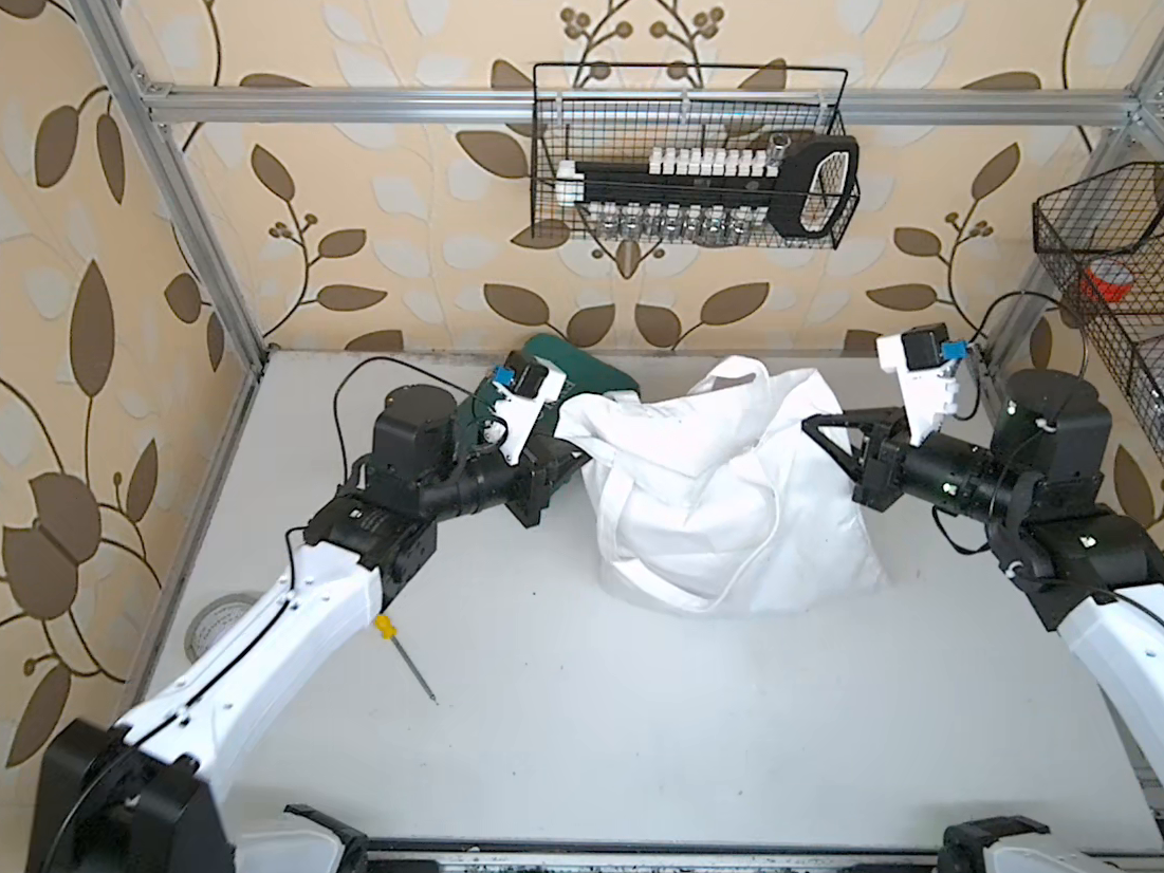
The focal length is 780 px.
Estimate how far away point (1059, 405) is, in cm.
53.1
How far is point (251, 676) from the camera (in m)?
0.47
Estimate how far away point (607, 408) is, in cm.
75.3
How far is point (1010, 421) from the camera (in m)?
0.56
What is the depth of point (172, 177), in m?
1.00
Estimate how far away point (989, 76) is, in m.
0.93
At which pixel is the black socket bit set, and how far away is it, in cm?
(807, 187), 85.2 cm
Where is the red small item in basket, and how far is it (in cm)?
(1110, 279), 89.1 cm
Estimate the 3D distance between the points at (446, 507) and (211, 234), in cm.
68.7
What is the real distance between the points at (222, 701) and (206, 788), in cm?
5.0
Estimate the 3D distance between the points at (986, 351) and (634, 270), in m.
0.59
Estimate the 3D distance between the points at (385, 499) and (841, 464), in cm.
38.8
